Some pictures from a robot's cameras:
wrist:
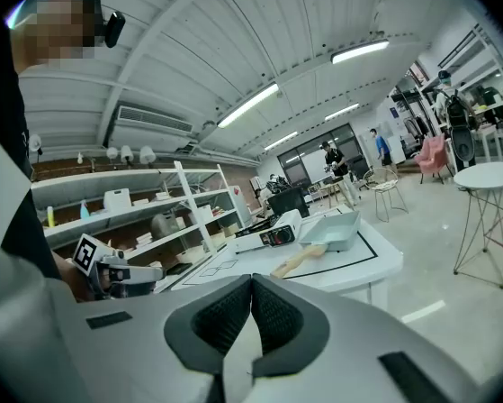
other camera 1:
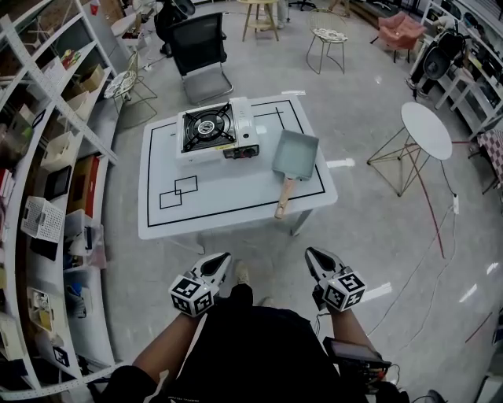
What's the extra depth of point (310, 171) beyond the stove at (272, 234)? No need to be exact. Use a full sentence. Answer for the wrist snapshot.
How much farther point (310, 171) is than the stove at (272, 234) from the camera: 4.4m.

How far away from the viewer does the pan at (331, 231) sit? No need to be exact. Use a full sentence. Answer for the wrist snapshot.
The scene depth at the pan at (331, 231) is 0.4m.

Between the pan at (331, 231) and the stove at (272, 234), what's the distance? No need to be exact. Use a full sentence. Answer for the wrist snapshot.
The real-world distance between the pan at (331, 231) and the stove at (272, 234) is approximately 0.2m.

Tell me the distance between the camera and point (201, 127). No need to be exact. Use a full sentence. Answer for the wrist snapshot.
The camera sees point (201, 127) at a depth of 2.6m.

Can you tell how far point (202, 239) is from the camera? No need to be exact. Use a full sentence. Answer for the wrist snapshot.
Along the camera's viewing axis, point (202, 239) is 2.4m out.

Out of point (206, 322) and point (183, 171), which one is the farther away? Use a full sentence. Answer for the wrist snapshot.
Out of point (206, 322) and point (183, 171), the one further from the camera is point (183, 171).

